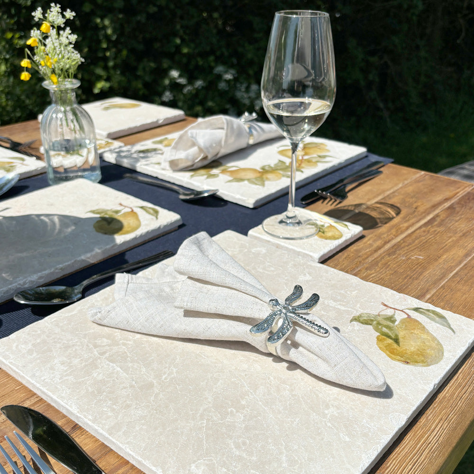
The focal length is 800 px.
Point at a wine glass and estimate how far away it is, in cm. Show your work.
Pixel: (296, 95)
Edge pixels: (289, 237), (302, 12)
Span in the image = sqrt((302 - 289)^2 + (237 - 12)^2) = 225 px
Physical span: about 22.0 cm
Depth = focal length * physical span / span in the image = 800 * 22.0 / 225 = 78.2 cm
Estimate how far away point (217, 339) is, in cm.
65.3
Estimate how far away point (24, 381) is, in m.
0.638
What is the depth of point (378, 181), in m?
0.999
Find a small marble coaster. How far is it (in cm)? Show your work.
Pixel: (318, 242)
Edge pixels: (248, 236), (361, 234)
Span in the image = sqrt((361 - 248)^2 + (236 - 234)^2) = 113 px
Physical span: about 11.7 cm
Depth = focal length * physical span / span in the image = 800 * 11.7 / 113 = 82.8 cm
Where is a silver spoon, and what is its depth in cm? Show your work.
Pixel: (77, 290)
Edge pixels: (14, 300), (172, 253)
Span in the image = sqrt((172 - 14)^2 + (300 - 253)^2) = 165 px
Physical span: about 15.1 cm
Depth = focal length * physical span / span in the image = 800 * 15.1 / 165 = 73.2 cm
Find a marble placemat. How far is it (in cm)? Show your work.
Pixel: (242, 167)
Edge pixels: (105, 159), (365, 154)
Span in the image = sqrt((365 - 105)^2 + (159 - 154)^2) = 260 px
Physical span: about 33.1 cm
Depth = focal length * physical span / span in the image = 800 * 33.1 / 260 = 101.8 cm
